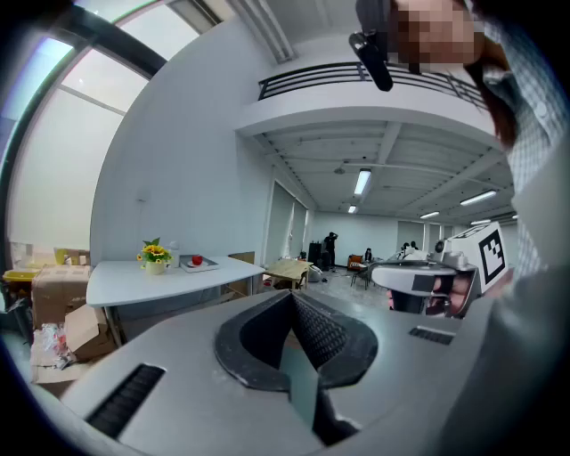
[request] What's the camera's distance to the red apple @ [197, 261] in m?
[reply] 0.84 m
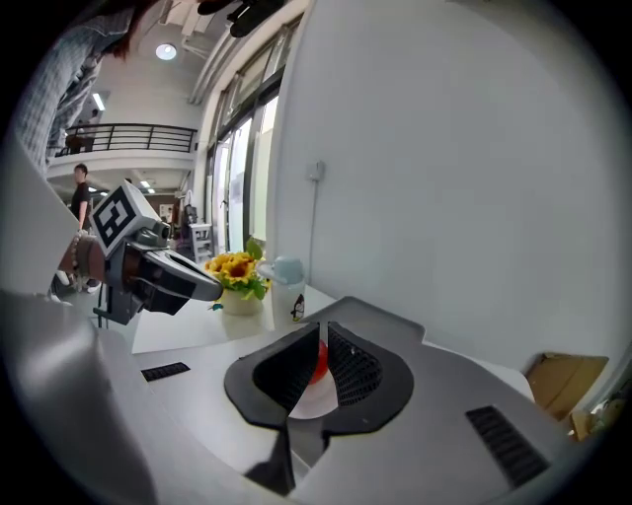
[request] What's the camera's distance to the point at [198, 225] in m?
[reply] 2.39 m
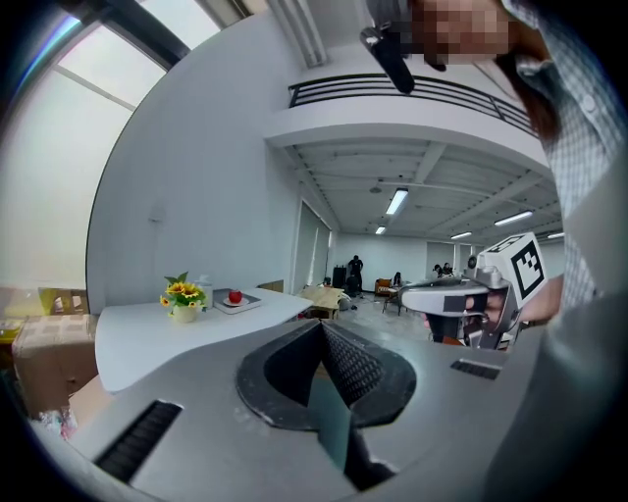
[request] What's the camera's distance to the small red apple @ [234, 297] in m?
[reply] 0.76 m
